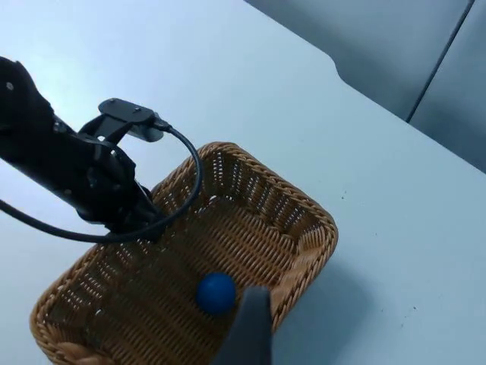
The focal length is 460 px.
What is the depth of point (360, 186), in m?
0.623
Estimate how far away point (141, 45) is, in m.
0.739
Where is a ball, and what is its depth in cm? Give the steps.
Position in the image: (216, 292)
Endpoints: (216, 272), (216, 314)
Size in pixels = 314 − 272 = 42 px
Physical size ≈ 4.4 cm
Distance from the camera = focal length × physical size / size in pixels = 460 × 4.4 / 42 = 48.2 cm
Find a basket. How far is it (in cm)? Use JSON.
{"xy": [304, 207], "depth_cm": 52.7}
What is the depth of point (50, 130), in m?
0.361
